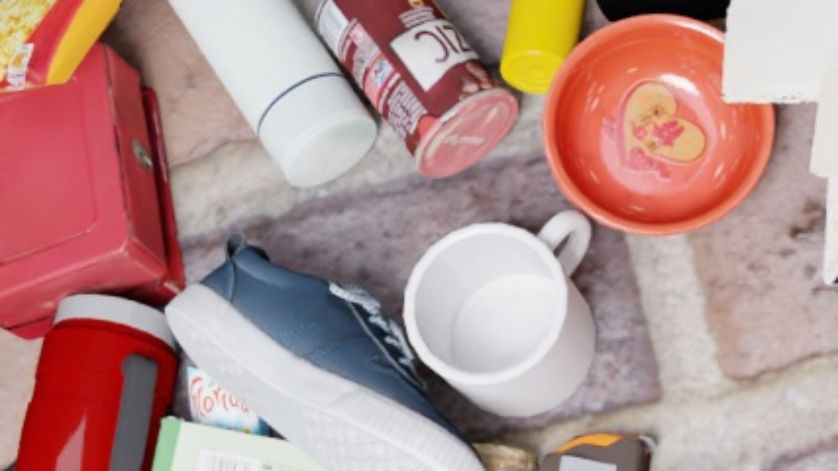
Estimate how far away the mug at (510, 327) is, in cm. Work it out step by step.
Edge pixels: (500, 222), (500, 417)
Real size ≈ 11.0 cm
Size in the image = 417 - 222 = 195 px
Focal length ≈ 1800 px
Distance from the camera = focal length · real size / size in the image = 1800 · 11.0 / 195 = 101.5 cm
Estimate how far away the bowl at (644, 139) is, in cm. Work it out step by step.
Edge pixels: (542, 121), (776, 121)
Real size ≈ 13.5 cm
Size in the image = 776 - 542 = 234 px
Distance from the camera = focal length · real size / size in the image = 1800 · 13.5 / 234 = 103.8 cm
